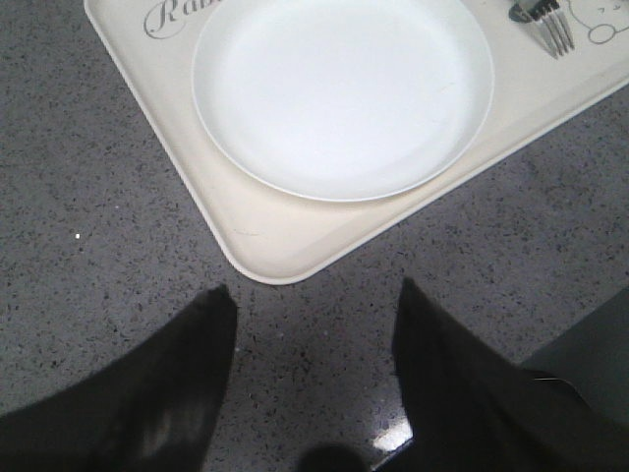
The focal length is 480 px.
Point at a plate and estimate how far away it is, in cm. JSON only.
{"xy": [348, 100], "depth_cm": 31.0}
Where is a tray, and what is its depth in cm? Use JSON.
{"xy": [278, 236], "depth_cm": 27.6}
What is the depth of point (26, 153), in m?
0.302
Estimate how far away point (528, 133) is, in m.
0.300
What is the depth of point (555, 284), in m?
0.264
